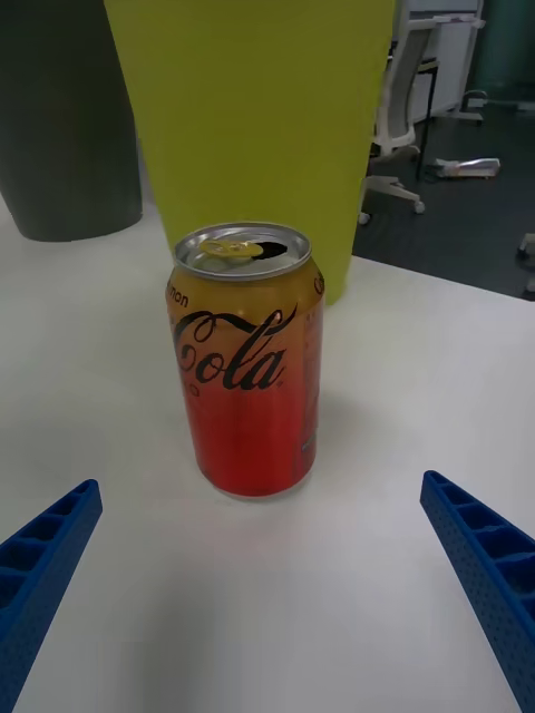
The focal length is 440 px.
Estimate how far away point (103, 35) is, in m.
0.42
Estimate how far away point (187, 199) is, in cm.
31.8
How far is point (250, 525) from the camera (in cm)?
21.6
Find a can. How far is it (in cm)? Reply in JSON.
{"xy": [245, 323], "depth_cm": 16.1}
